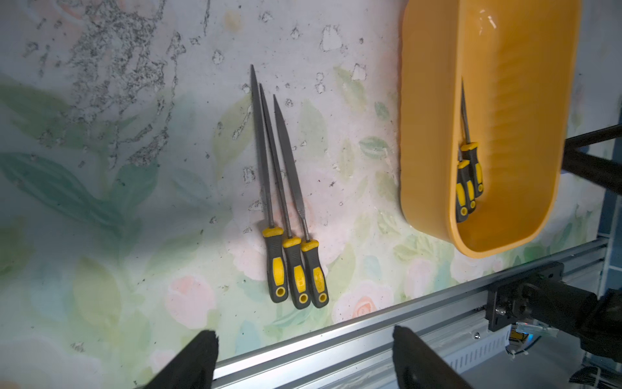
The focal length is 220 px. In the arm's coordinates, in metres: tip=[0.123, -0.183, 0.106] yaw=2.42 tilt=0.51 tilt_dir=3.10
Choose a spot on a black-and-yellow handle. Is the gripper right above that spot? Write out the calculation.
Black-and-yellow handle: pixel (318, 288)
Where the gripper would land: (259, 251)
Gap right in the image: about 0.048 m
Gap up in the image: about -0.035 m
Image right, in the arm's axes = (cos(yaw), sin(yaw)) = (cos(2.42), sin(2.42)) = (-0.751, 0.661)
Image up, in the arm's axes = (-sin(yaw), cos(yaw)) = (-0.661, -0.751)
Move = gap right * image right + gap up * image up = 0.048 * (-0.751, 0.661) + (-0.035) * (-0.661, -0.751) = (-0.013, 0.058) m
Goal = tip + move = (0.123, -0.183) + (-0.013, 0.058) = (0.110, -0.125) m
Length of the move = sqrt((-0.013)^2 + 0.058^2) = 0.059 m
Lined up (within 0.02 m)? 0.059 >= 0.02, so no
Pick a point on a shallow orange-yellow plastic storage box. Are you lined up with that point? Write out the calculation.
Shallow orange-yellow plastic storage box: pixel (506, 43)
Where the gripper would land: (259, 251)
Gap right in the image: about 0.266 m
Gap up in the image: about 0.186 m
Image right, in the arm's axes = (cos(yaw), sin(yaw)) = (cos(2.42), sin(2.42)) = (-0.751, 0.661)
Image up, in the arm's axes = (-sin(yaw), cos(yaw)) = (-0.661, -0.751)
Move = gap right * image right + gap up * image up = 0.266 * (-0.751, 0.661) + 0.186 * (-0.661, -0.751) = (-0.323, 0.036) m
Goal = tip + move = (0.123, -0.183) + (-0.323, 0.036) = (-0.200, -0.147) m
Length of the move = sqrt((-0.323)^2 + 0.036^2) = 0.325 m
Lined up (within 0.02 m)? 0.325 >= 0.02, so no
